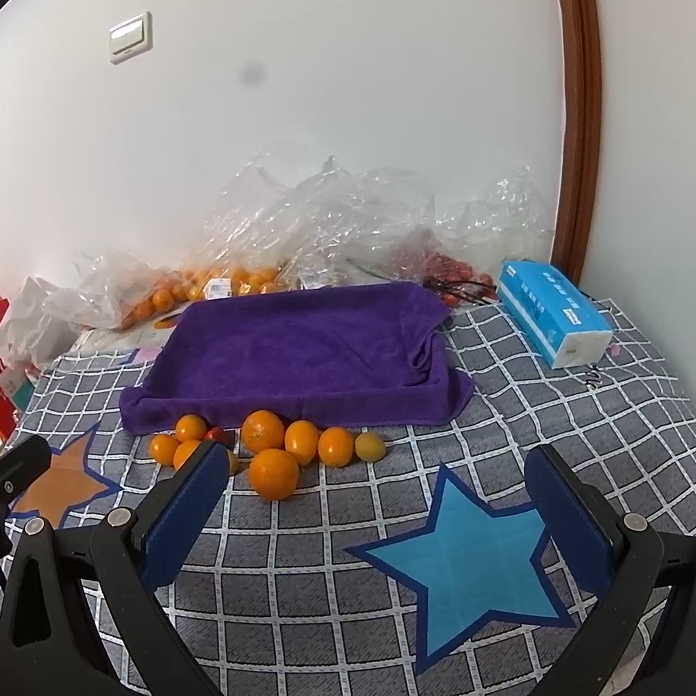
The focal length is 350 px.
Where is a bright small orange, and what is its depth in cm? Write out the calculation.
Position in the image: (336, 443)
Opposite edges: (317, 447), (353, 447)
Size in pixels = 353 − 317 = 36 px
Actual size ≈ 3.0 cm
Depth = focal length × actual size ÷ size in pixels = 350 × 3.0 ÷ 36 = 29.2 cm
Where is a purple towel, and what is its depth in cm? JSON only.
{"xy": [358, 355], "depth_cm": 40.3}
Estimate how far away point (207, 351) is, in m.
0.42
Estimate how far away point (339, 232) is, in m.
0.46
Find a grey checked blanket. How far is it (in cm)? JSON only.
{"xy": [270, 602], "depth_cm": 18.8}
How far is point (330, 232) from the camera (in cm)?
47.0
